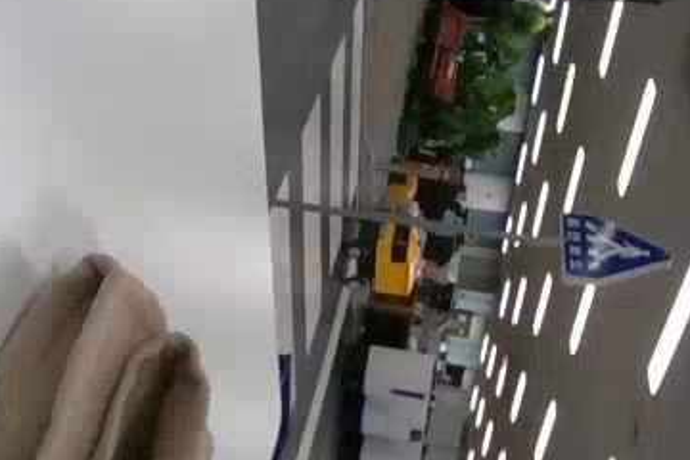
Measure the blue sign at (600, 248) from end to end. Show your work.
True size ≈ 44.4 cm
Endpoints: (562, 248), (660, 248)
Size in pixels = 660 - 562 = 98 px
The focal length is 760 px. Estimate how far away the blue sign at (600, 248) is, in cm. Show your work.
Depth = focal length * true size / size in pixels = 760 * 44.4 / 98 = 344.3 cm
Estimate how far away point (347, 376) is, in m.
8.842
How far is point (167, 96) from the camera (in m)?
0.486
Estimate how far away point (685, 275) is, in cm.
532.3
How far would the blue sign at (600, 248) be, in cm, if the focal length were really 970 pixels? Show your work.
Depth = focal length * true size / size in pixels = 970 * 44.4 / 98 = 439.5 cm
